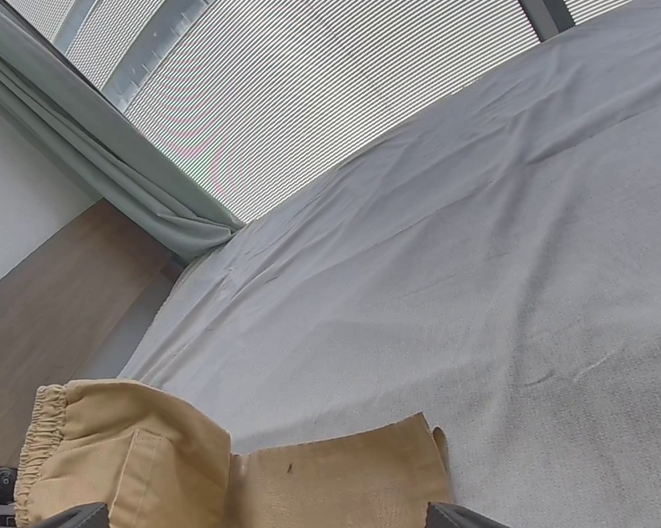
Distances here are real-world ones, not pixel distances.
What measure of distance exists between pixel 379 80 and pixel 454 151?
62.6 cm

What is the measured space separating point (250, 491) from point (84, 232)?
1.253m

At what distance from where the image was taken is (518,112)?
572mm

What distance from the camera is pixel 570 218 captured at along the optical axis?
0.312 metres

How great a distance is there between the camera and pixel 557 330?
233 millimetres

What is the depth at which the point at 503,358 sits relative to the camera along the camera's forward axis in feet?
0.795

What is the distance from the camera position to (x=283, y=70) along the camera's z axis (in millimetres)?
1098

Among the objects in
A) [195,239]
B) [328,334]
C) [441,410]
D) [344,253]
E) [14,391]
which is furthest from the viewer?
[195,239]

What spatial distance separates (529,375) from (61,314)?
1204 millimetres

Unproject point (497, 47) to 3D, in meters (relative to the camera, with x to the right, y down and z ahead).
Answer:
(0.540, -0.692, 1.011)

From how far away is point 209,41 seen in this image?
1.049m

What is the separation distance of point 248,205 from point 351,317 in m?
1.044

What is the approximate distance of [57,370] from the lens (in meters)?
0.797

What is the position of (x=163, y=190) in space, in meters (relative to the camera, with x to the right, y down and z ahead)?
(-0.621, -0.301, 1.234)

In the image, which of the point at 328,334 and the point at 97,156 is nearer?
the point at 328,334

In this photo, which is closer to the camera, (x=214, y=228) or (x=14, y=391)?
(x=14, y=391)

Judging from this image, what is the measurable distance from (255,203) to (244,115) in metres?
0.332

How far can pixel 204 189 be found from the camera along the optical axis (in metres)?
1.311

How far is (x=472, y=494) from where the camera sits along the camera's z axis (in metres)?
0.176

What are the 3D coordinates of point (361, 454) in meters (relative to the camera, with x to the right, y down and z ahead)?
(0.027, 0.137, 0.231)

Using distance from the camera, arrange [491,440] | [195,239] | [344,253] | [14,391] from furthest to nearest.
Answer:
[195,239] → [14,391] → [344,253] → [491,440]

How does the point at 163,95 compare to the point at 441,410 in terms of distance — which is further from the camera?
the point at 163,95

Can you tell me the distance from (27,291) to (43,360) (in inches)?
9.38
